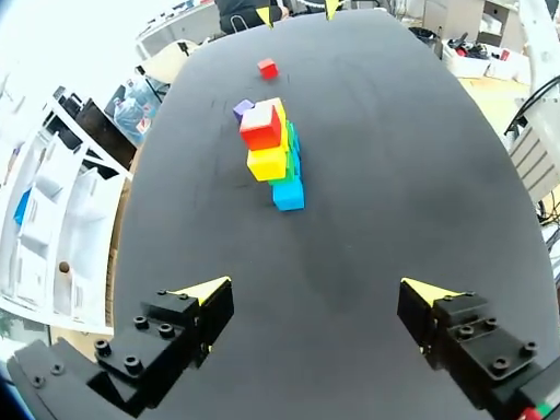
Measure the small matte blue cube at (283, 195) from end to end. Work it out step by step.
Physical span ≈ 3.5 cm
Endpoints: (272, 197), (303, 193)
Span in the image = sqrt((303 - 272)^2 + (197 - 193)^2) = 31 px
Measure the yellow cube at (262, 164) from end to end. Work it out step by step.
Physical span ≈ 3.5 cm
Endpoints: (249, 167), (285, 161)
Span in the image = sqrt((285 - 249)^2 + (167 - 161)^2) = 36 px
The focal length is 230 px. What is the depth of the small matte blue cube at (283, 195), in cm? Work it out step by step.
Depth = focal length * physical span / span in the image = 230 * 3.5 / 31 = 26.0 cm
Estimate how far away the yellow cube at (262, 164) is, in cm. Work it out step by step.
Depth = focal length * physical span / span in the image = 230 * 3.5 / 36 = 22.4 cm
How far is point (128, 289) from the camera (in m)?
0.255
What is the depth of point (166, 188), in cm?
33.0
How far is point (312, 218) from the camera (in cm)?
27.1
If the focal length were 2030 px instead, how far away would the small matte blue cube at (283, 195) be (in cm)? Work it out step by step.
Depth = focal length * physical span / span in the image = 2030 * 3.5 / 31 = 229.2 cm
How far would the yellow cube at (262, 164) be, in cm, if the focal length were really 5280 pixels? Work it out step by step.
Depth = focal length * physical span / span in the image = 5280 * 3.5 / 36 = 513.3 cm
